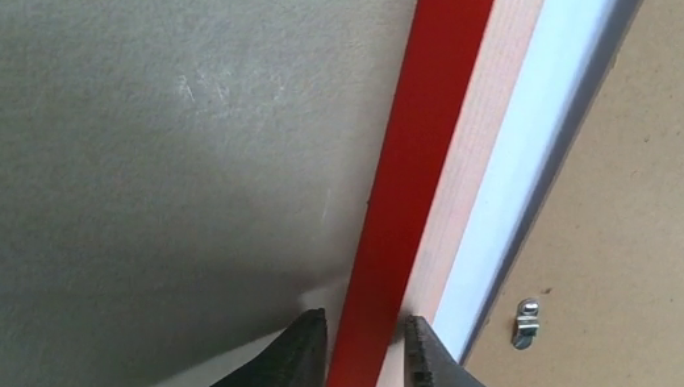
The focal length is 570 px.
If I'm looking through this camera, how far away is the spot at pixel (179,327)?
Approximately 5.0 in.

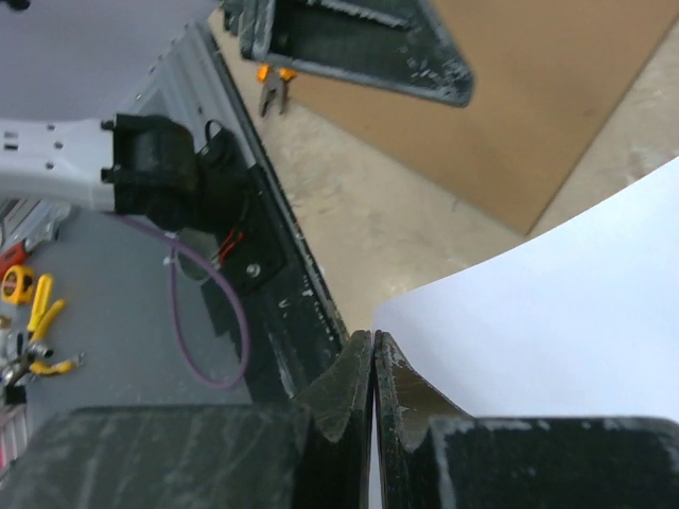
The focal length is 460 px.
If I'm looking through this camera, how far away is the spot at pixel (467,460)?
Approximately 1.2 in.

